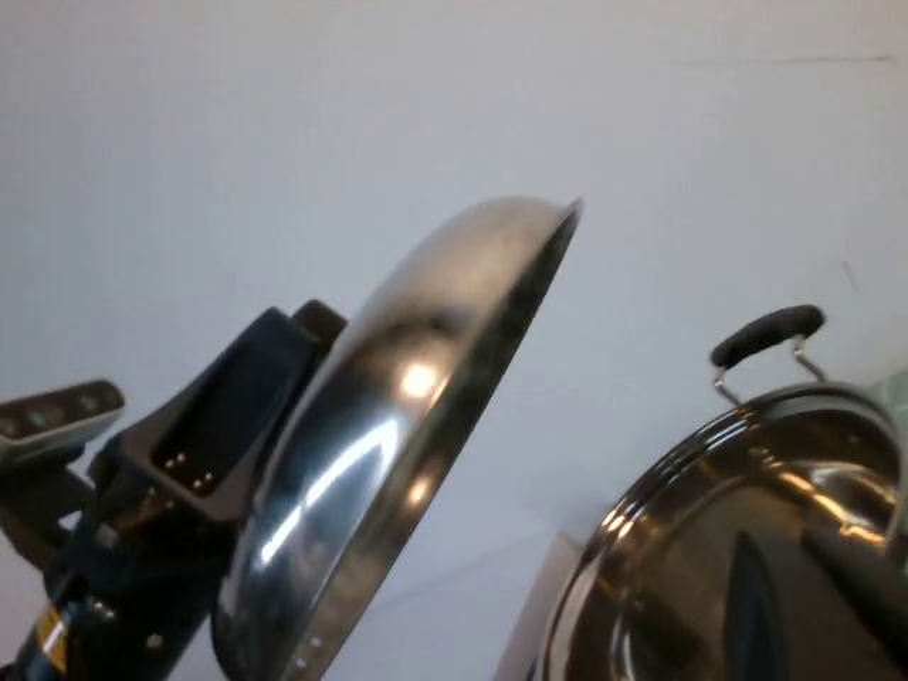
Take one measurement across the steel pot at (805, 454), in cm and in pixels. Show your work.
Physical span ≈ 23.2 cm
Opposite edges: (549, 625), (879, 406)
Span in the image = √((879 - 549)² + (625 - 406)²) = 396 px
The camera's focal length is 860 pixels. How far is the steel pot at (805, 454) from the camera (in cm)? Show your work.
Distance = focal length × physical span / span in the image = 860 × 23.2 / 396 = 50.4 cm
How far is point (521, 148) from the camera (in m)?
0.689
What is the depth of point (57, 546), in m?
0.312
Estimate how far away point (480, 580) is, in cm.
103.6
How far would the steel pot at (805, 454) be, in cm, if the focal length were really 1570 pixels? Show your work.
Distance = focal length × physical span / span in the image = 1570 × 23.2 / 396 = 92.0 cm
